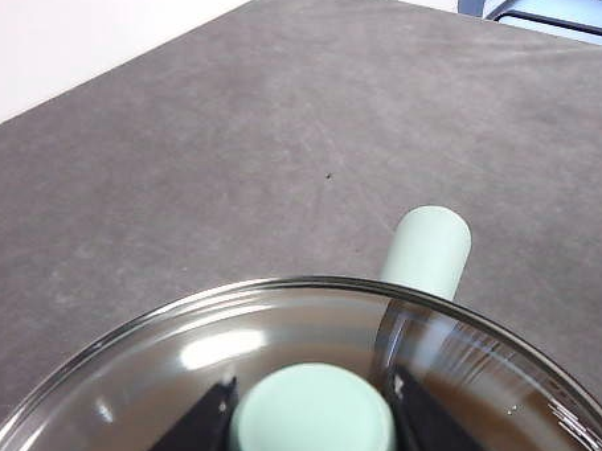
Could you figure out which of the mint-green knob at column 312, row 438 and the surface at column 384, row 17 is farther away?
surface at column 384, row 17

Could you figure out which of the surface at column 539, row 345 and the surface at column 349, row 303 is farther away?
surface at column 539, row 345

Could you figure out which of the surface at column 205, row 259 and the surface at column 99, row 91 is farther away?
surface at column 99, row 91

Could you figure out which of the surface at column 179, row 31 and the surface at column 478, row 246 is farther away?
surface at column 179, row 31

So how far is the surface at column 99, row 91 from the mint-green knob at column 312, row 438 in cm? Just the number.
55.6

